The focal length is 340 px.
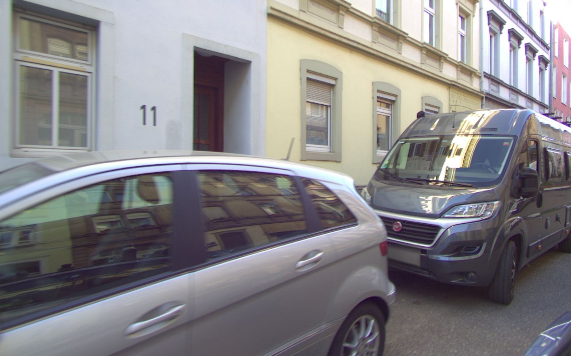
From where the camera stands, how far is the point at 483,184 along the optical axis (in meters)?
4.08

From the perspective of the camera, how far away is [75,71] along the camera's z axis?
470cm

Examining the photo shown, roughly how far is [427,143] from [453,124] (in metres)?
1.41

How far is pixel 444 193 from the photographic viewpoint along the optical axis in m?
4.01

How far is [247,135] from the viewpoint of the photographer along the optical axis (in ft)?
21.3

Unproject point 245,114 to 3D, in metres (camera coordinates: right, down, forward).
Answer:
(-0.78, -1.20, 6.54)

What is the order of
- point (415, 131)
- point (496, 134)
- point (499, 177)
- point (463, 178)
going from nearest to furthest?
point (499, 177) < point (463, 178) < point (496, 134) < point (415, 131)

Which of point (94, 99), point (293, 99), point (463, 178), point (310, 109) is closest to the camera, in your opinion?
point (463, 178)

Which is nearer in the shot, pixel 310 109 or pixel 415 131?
pixel 415 131

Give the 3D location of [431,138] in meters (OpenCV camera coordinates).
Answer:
(2.28, -0.59, 5.23)

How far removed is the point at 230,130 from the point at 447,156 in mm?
4177

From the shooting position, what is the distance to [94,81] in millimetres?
4866

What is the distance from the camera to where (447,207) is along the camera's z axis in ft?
12.8

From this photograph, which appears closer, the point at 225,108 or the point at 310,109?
the point at 225,108

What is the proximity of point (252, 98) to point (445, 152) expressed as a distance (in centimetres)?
361

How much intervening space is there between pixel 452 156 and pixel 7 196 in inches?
237

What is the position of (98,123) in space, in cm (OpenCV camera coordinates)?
(-270, -76, 480)

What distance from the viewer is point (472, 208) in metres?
4.02

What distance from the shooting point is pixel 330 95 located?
805 centimetres

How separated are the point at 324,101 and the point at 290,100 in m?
1.19

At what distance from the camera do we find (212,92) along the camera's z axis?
717 centimetres

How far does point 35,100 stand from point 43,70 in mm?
435

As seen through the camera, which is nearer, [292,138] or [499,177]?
[499,177]
